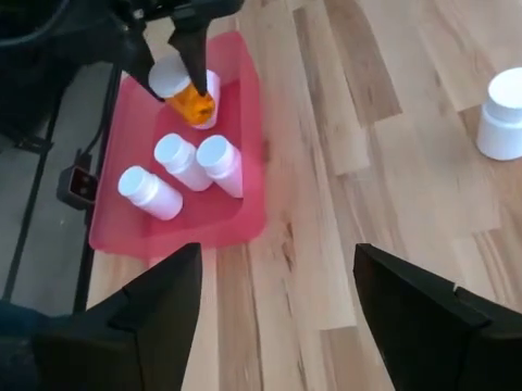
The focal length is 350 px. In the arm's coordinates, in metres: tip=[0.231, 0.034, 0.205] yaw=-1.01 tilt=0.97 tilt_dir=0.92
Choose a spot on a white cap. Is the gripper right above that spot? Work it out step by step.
White cap: at (520, 87)
Where the gripper would land: (389, 341)
Offset right in the image ≈ 0.127 m
Offset up in the image ≈ 0.151 m
Image right, in the arm's axes = (cos(yaw), sin(yaw)) = (cos(-1.01), sin(-1.01)) = (0.532, -0.847)
Image up, in the arm's axes = (-sin(yaw), cos(yaw)) = (0.847, 0.532)
Move = offset right × image right + offset up × image up = 0.127 × (0.532, -0.847) + 0.151 × (0.847, 0.532) = (0.195, -0.027) m
Target = tip + move = (0.231, 0.034) + (0.195, -0.027) = (0.426, 0.007) m
Distance to move = √(0.195² + (-0.027)²) = 0.197 m
Lined up (within 0.02 m)? 0.197 ≥ 0.02, so no
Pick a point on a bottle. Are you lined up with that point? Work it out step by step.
Bottle: at (152, 196)
Where the gripper would land: (389, 341)
Offset right in the image ≈ -0.209 m
Offset up in the image ≈ 0.152 m
Image right, in the arm's axes = (cos(yaw), sin(yaw)) = (cos(-1.01), sin(-1.01)) = (0.532, -0.847)
Image up, in the arm's axes = (-sin(yaw), cos(yaw)) = (0.847, 0.532)
Move = offset right × image right + offset up × image up = -0.209 × (0.532, -0.847) + 0.152 × (0.847, 0.532) = (0.018, 0.258) m
Target = tip + move = (0.231, 0.034) + (0.018, 0.258) = (0.249, 0.292) m
Distance to move = √(0.018² + 0.258²) = 0.259 m
Lined up (within 0.02 m)? 0.259 ≥ 0.02, so no
